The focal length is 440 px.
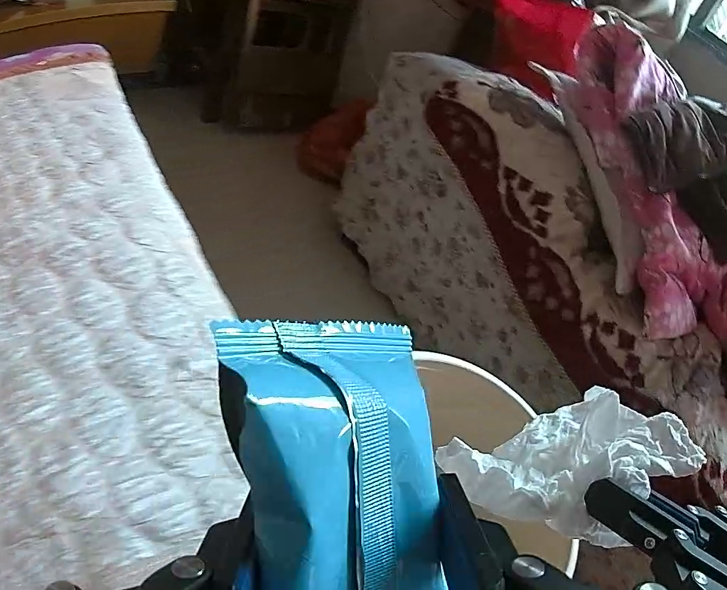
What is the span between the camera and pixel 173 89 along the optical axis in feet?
4.717

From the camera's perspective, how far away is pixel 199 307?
0.236 metres

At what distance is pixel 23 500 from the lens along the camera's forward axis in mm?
128

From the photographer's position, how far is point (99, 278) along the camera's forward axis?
22.4cm

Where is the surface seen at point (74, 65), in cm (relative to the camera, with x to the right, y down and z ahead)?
(-36.8, -32.7, 42.6)

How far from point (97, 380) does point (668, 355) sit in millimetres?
658

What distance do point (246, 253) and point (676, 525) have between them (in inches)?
36.72

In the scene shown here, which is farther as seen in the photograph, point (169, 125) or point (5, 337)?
point (169, 125)

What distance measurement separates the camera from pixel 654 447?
0.163 m

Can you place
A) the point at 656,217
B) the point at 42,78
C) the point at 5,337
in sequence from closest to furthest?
the point at 5,337 → the point at 42,78 → the point at 656,217

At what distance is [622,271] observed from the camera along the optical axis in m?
0.549

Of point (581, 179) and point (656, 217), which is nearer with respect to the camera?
point (656, 217)

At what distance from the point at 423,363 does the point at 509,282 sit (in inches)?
13.03

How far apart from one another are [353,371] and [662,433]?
16.7 cm

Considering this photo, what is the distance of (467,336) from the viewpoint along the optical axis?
769 mm

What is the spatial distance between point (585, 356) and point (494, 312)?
18.2 cm

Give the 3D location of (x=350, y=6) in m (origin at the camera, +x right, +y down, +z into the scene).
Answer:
(-0.033, -0.974, 1.224)

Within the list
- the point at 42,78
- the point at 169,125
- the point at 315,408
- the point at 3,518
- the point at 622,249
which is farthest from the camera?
the point at 169,125

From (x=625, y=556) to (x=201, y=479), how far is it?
71.7 cm

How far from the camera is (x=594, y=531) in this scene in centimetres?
15.4

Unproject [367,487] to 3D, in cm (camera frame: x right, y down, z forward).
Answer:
(0.1, 4.0, 8.5)

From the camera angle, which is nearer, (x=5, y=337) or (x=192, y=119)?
(x=5, y=337)

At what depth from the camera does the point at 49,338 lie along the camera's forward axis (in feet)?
0.609
